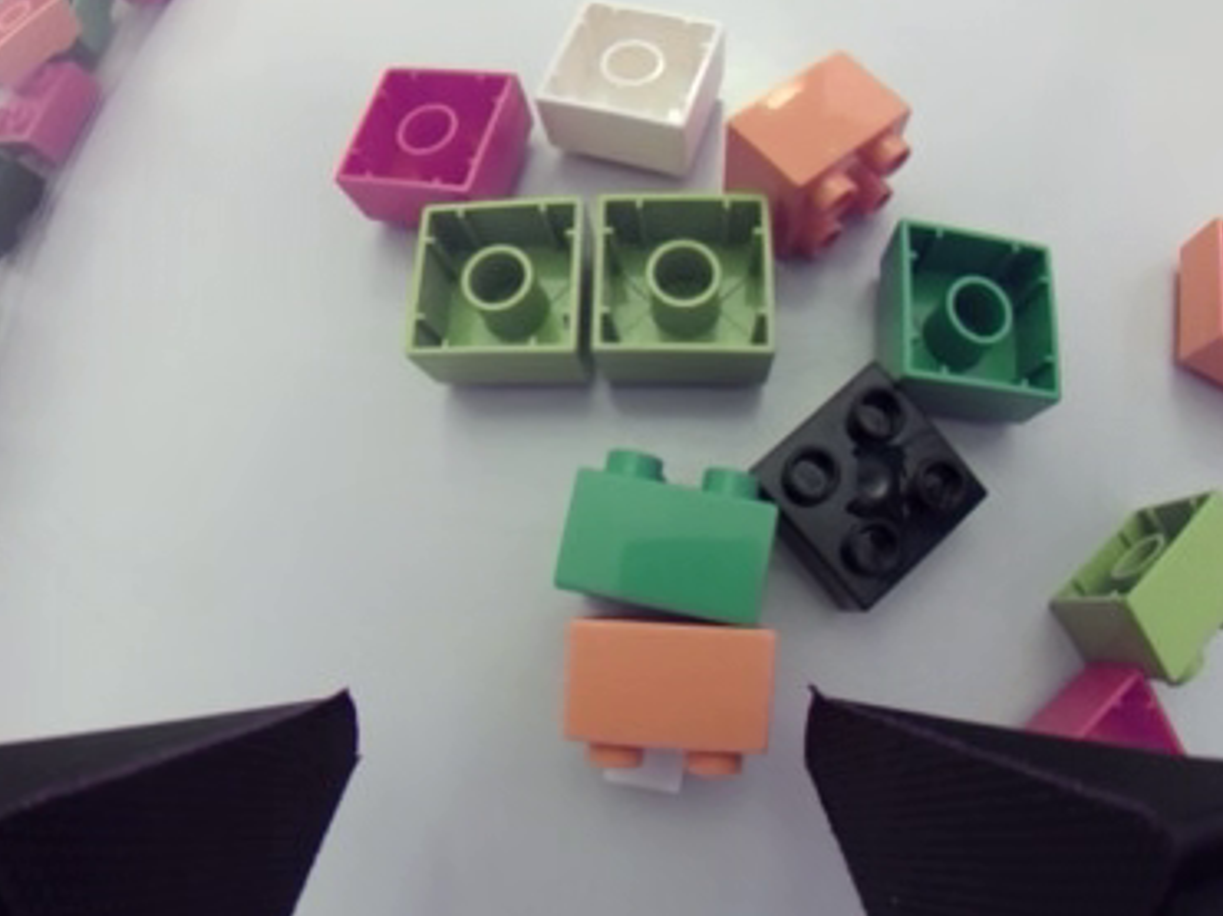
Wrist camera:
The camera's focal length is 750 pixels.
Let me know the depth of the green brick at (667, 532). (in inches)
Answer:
About 4.4 inches
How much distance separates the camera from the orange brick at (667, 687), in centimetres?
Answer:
About 10.9 centimetres
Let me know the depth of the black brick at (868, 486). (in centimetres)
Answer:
About 12.1 centimetres
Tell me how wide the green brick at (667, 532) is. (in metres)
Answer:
About 0.019 metres
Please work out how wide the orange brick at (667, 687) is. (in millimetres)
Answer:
About 18 millimetres
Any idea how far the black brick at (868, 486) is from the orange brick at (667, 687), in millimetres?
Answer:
About 49 millimetres
